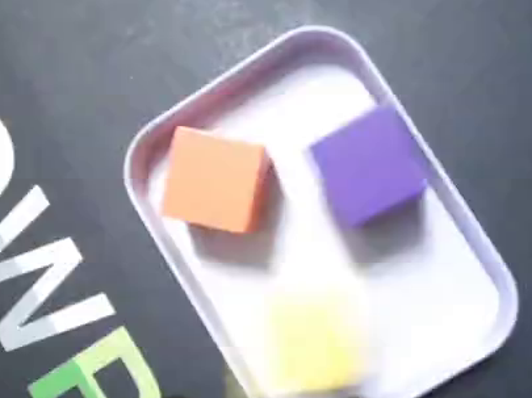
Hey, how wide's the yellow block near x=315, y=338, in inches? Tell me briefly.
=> The yellow block near x=315, y=338 measures 1.1 inches across.
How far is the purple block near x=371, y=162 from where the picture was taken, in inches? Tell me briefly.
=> The estimated depth of the purple block near x=371, y=162 from the camera is 4.4 inches.
